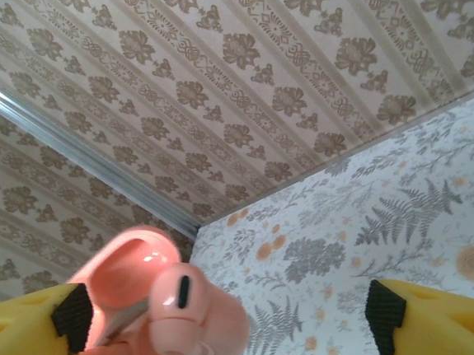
Query: Would lining up on the earbud @ (180, 297) mean heading right?
Result: No.
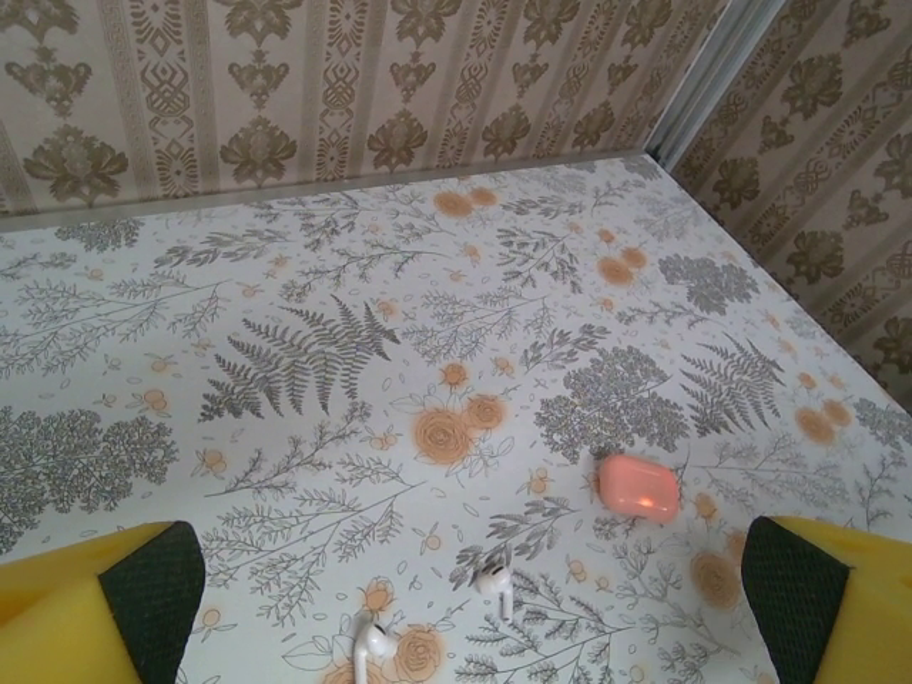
Query: Would lining up on the pink charging case @ (634, 485) mean heading right?
Result: Yes.
